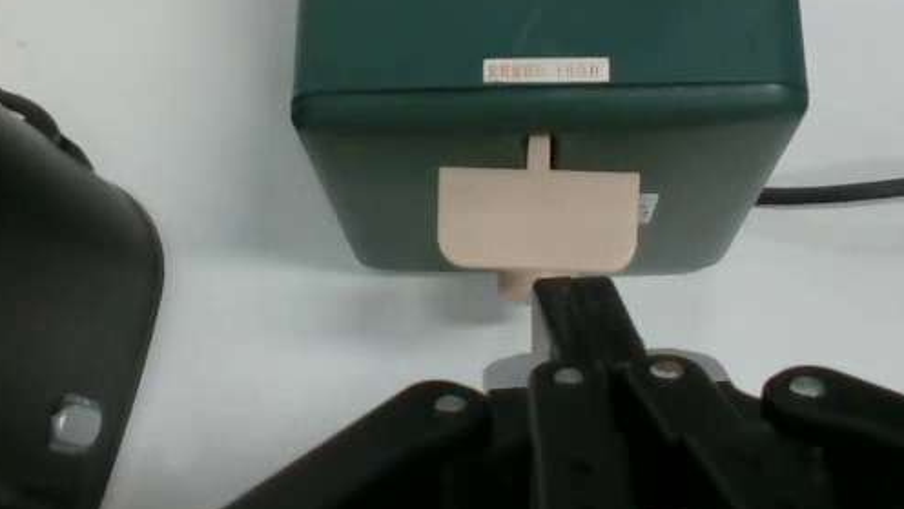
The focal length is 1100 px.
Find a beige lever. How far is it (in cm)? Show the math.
Location: (538, 221)
Edge pixels: (438, 213), (638, 213)
Size in the image = 638 − 438 = 200 px
True size ≈ 5.0 cm
Depth = focal length × true size / size in the image = 1100 × 5.0 / 200 = 27.5 cm
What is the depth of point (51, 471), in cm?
35.9
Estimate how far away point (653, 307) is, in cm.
40.9
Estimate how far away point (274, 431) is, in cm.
41.0
